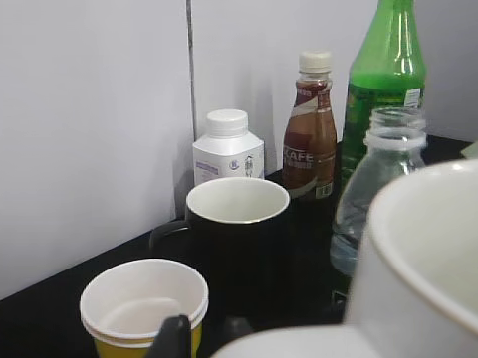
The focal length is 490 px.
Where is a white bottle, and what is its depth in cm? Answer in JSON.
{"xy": [228, 151], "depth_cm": 41.2}
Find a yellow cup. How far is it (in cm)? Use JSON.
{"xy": [126, 303], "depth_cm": 28.3}
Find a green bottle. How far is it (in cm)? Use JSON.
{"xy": [387, 72], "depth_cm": 35.7}
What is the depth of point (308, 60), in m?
0.456
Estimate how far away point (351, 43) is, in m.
0.613
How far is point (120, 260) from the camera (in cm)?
43.3
